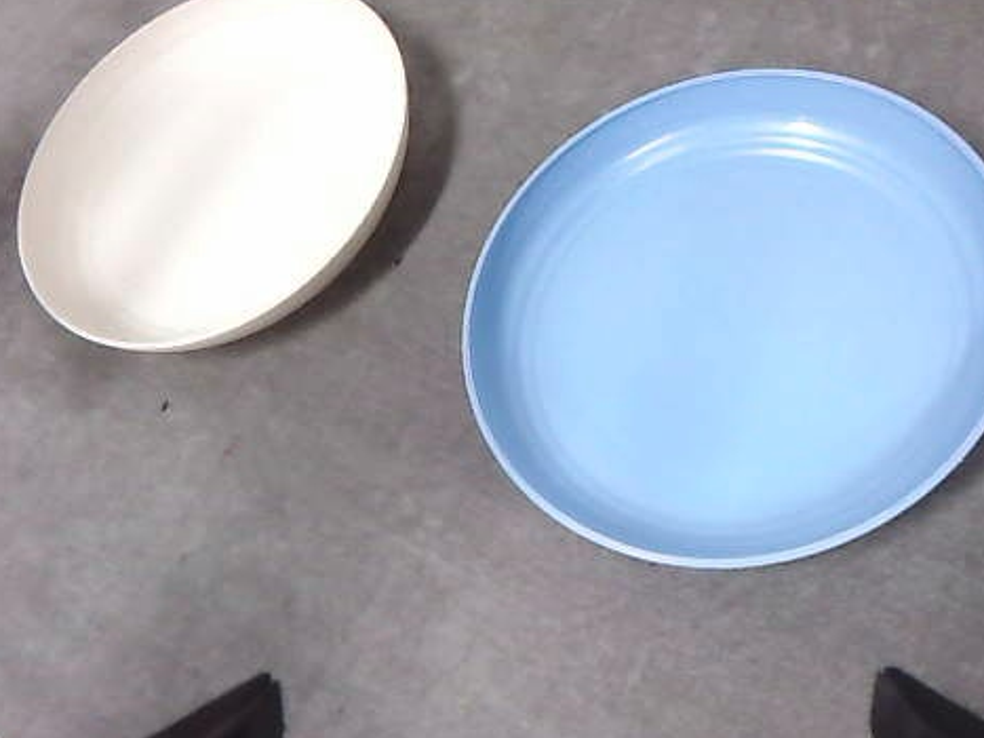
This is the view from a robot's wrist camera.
which direction should the robot hand go, and how much, to face the white plate at (213, 161) straight on
You'd go 177 millimetres left and 46 millimetres up.

gripper has to go right for the blue plate at (749, 315)?
yes

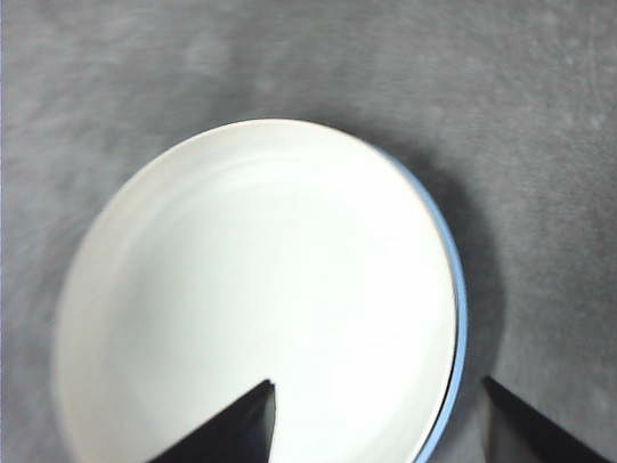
gripper has to go right for the blue plate at (459, 332)?
yes

